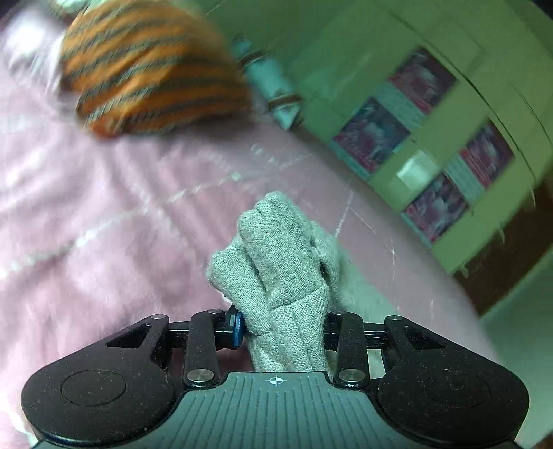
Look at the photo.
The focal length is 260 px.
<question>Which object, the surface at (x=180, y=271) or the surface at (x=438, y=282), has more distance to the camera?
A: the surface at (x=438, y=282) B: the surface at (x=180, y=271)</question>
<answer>A</answer>
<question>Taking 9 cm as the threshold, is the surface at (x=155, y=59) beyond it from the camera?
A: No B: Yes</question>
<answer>B</answer>
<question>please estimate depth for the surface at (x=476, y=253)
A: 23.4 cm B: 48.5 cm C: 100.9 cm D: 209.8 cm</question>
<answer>D</answer>
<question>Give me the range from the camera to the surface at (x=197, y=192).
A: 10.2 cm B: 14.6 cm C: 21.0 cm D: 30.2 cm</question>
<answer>C</answer>
